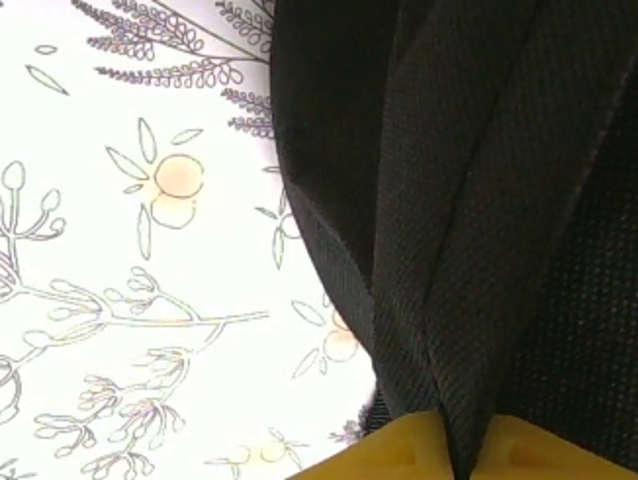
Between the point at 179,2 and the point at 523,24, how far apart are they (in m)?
0.101

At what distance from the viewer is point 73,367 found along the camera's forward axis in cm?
18.8

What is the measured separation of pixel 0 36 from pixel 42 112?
0.054ft

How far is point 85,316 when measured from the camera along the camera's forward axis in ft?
0.603

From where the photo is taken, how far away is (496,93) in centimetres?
8.3

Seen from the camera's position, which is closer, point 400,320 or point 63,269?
point 400,320

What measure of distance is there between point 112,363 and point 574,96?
14.3 cm

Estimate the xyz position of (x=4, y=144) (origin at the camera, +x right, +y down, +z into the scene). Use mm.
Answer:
(-63, -20, 166)

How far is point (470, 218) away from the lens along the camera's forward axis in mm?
83

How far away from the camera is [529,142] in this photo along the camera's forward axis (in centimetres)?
7.8

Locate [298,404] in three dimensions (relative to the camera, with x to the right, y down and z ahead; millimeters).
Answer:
(-5, 43, 207)

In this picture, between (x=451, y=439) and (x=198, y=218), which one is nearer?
(x=451, y=439)

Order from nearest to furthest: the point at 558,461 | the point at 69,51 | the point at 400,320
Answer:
the point at 558,461
the point at 400,320
the point at 69,51

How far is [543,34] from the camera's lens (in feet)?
0.254

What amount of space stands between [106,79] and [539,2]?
110mm

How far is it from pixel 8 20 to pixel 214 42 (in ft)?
0.128

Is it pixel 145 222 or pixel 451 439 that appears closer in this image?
pixel 451 439

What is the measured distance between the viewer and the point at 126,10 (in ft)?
0.529

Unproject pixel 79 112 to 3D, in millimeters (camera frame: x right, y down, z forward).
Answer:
(-49, -27, 167)

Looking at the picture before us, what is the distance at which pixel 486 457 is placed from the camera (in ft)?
0.260

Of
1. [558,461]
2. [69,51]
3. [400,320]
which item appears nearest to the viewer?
[558,461]

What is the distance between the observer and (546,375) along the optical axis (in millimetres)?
85
